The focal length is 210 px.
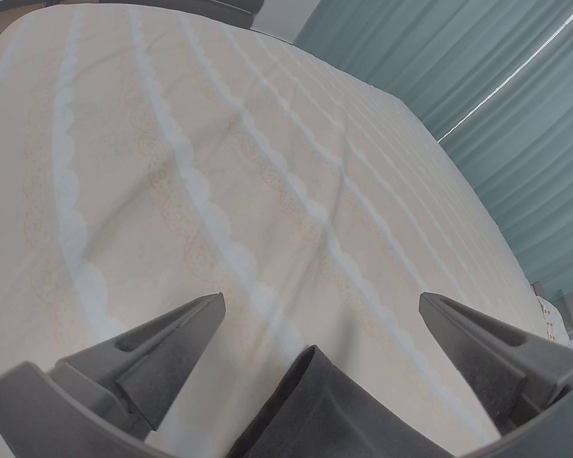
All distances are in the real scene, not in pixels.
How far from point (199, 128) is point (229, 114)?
41mm

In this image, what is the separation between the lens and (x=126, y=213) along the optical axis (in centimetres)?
10.6

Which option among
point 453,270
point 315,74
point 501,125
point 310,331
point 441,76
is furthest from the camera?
point 441,76

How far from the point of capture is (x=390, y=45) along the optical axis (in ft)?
3.595

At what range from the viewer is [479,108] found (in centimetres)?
84.9

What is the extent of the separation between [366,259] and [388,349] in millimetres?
78

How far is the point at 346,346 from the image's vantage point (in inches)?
5.29

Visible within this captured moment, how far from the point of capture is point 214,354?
0.100m

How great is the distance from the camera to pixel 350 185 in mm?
222

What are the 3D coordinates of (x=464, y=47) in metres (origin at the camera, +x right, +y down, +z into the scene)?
(1.115, -1.144, 0.744)

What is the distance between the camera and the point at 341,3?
1.177 metres

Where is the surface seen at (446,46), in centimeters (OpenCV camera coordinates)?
(102.7, -119.0, 82.7)

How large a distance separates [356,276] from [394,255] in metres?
0.068

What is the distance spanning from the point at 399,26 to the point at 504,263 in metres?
1.699

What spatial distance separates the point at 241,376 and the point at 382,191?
24.7cm

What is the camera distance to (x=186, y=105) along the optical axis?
0.162 meters

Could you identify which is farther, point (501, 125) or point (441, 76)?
point (441, 76)

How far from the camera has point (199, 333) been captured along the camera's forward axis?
84 millimetres

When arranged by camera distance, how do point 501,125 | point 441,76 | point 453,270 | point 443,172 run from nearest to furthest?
point 453,270
point 443,172
point 501,125
point 441,76

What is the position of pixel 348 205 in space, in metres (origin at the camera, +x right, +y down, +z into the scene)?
(0.061, -0.023, 0.204)

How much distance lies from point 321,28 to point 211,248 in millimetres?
2272

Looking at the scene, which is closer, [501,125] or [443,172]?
[443,172]

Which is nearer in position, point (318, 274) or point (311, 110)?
point (318, 274)
